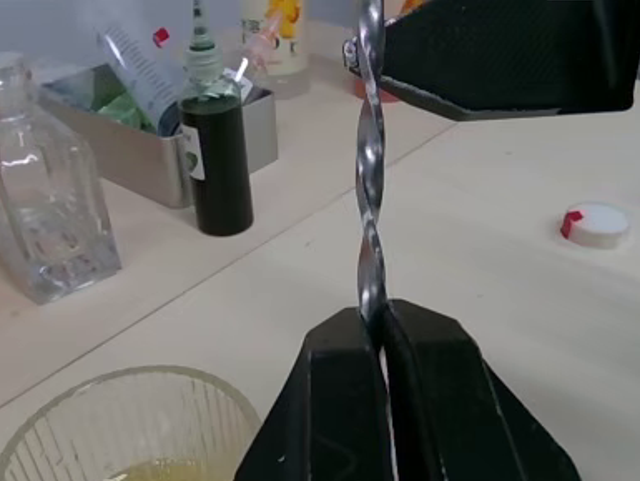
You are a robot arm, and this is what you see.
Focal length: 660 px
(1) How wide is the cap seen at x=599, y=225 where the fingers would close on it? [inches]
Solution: 1.5 inches
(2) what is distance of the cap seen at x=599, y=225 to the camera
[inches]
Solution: 15.7 inches
